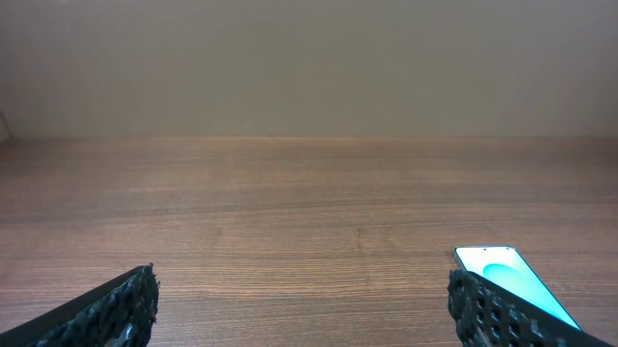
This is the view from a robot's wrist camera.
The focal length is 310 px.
<question>Which lies at the greater depth: the point at 153,135 or the point at 37,209? Answer in a sentence.</question>
<answer>The point at 153,135 is further away.</answer>
<question>please estimate depth for the point at 172,215
Answer in a sentence.</question>
<answer>The camera is 40.4 cm from the point at 172,215.</answer>
<question>Any idea how far the point at 481,149 is from the point at 172,215? Tell me briefly.</question>
<answer>Looks like 54.6 cm.</answer>
<question>Estimate the real-world distance between the point at 540,37 and the point at 94,89. Answer in a sentence.</question>
<answer>I'd say 80.9 cm.</answer>
<question>Checking: how far is the point at 540,37 from my camera right now? Tell me briefly.</question>
<answer>Approximately 54.9 cm.</answer>
